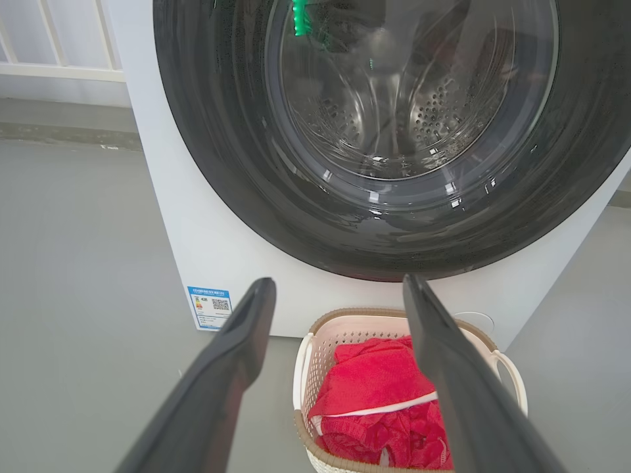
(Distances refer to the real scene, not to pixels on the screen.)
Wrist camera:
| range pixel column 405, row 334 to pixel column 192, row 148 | 16.6 inches |
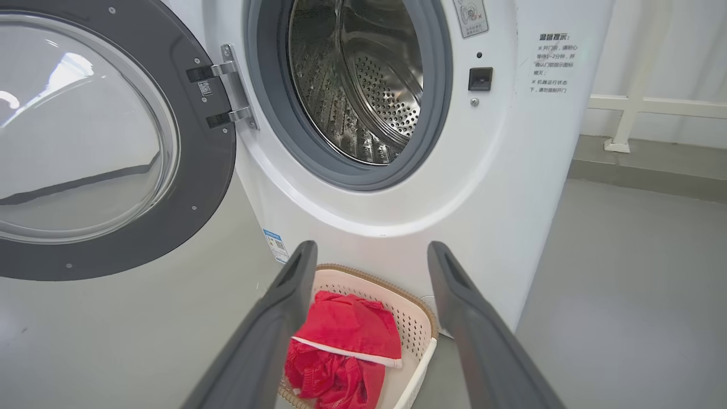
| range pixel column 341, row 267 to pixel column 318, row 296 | 2.7 inches |
